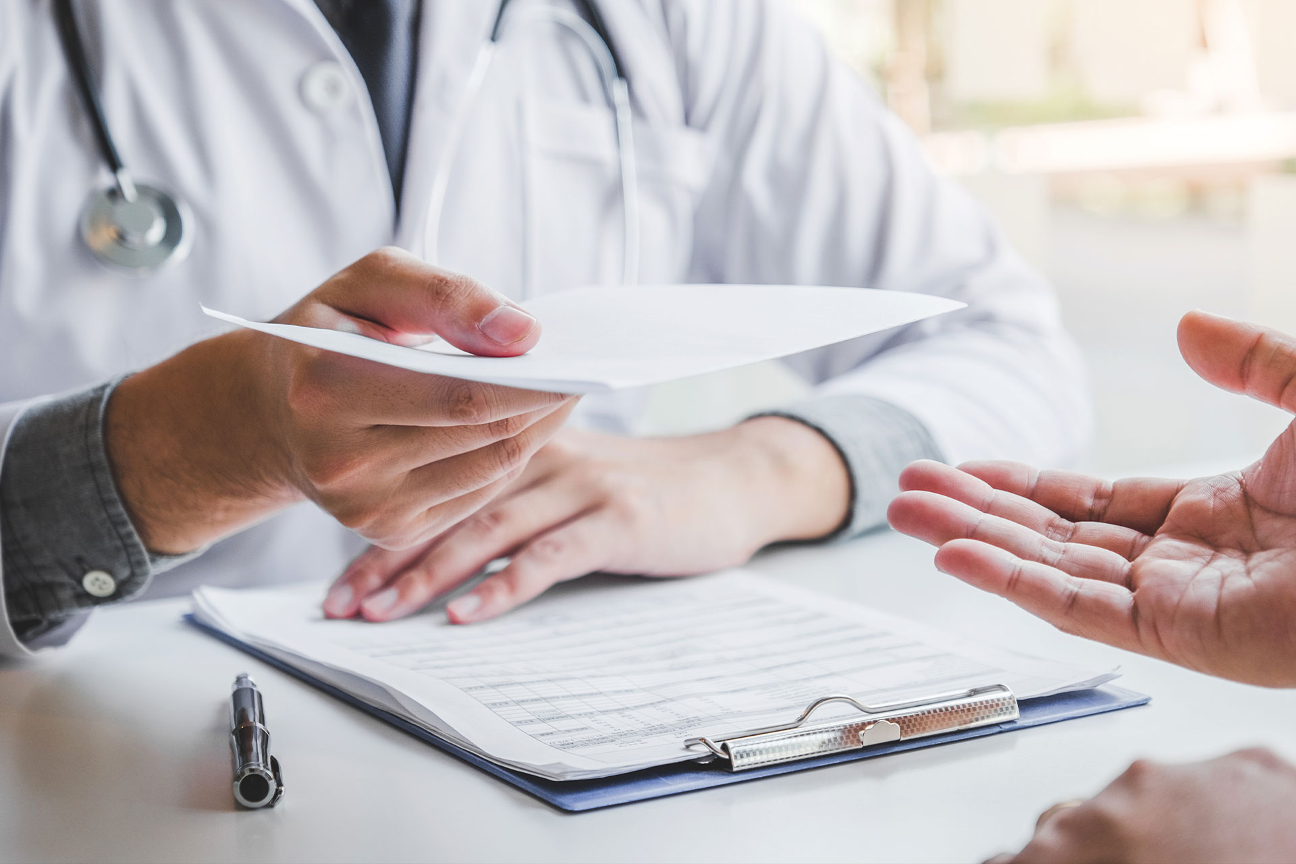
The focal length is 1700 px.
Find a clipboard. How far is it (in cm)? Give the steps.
Position in the image: (767, 744)
Edge pixels: (197, 627), (1150, 698)
Size in pixels = √((1150 - 197)² + (698 - 627)²) = 956 px
True size ≈ 34.8 cm
Distance = focal length · true size / size in pixels = 1700 · 34.8 / 956 = 61.9 cm
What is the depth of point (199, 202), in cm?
93.0
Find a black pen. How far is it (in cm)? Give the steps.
Position in the image: (252, 748)
Edge pixels: (241, 672), (262, 806)
Size in pixels = √((262 - 241)² + (806 - 672)²) = 136 px
True size ≈ 4.9 cm
Distance = focal length · true size / size in pixels = 1700 · 4.9 / 136 = 61.2 cm
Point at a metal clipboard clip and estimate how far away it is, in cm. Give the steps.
Position in the image: (863, 728)
Edge pixels: (687, 746), (1016, 700)
Size in pixels = √((1016 - 687)² + (746 - 700)²) = 332 px
True size ≈ 12.2 cm
Distance = focal length · true size / size in pixels = 1700 · 12.2 / 332 = 62.5 cm
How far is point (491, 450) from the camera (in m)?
0.670
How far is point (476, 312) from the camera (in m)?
0.617
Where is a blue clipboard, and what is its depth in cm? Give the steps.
Position in the image: (709, 771)
Edge pixels: (191, 622), (1150, 700)
Size in pixels = √((1150 - 191)² + (700 - 622)²) = 962 px
True size ≈ 34.0 cm
Distance = focal length · true size / size in pixels = 1700 · 34.0 / 962 = 60.1 cm
